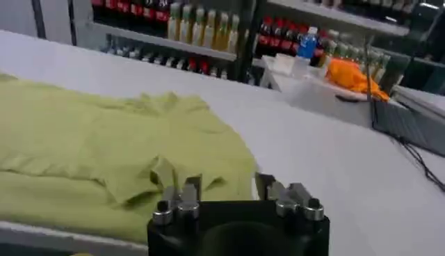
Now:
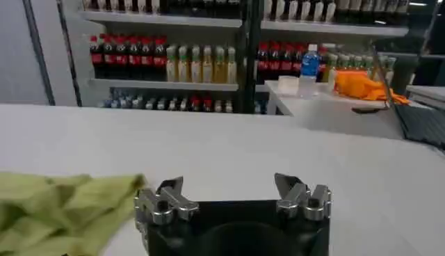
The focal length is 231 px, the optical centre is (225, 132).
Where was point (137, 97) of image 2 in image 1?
[134, 50]
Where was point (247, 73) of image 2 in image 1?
[247, 45]
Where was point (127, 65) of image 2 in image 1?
[128, 14]
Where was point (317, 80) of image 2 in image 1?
[311, 63]
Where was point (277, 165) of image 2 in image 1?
[258, 129]
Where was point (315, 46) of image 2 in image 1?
[315, 29]
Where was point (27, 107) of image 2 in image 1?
[26, 38]
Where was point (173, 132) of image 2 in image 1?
[169, 87]
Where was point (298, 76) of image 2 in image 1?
[294, 56]
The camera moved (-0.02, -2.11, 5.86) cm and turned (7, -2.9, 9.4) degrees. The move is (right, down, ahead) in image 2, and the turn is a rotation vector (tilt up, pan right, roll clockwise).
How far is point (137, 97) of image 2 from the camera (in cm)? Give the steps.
Same point in image 1: (134, 50)
Lens distortion: small
Corrected for the turn = (134, 50) rotated by (-7, 2.9, -9.4) degrees = (141, 96)
Disparity in x = 141 - 137 = 4 px, too small to triangulate
Depth ≈ 150.0 cm
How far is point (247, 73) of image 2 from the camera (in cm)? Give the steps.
Same point in image 1: (247, 45)
Lens distortion: small
Corrected for the turn = (247, 45) rotated by (-7, 2.9, -9.4) degrees = (246, 72)
Disparity in x = 246 - 247 = -1 px, too small to triangulate
Depth ≈ 126.5 cm
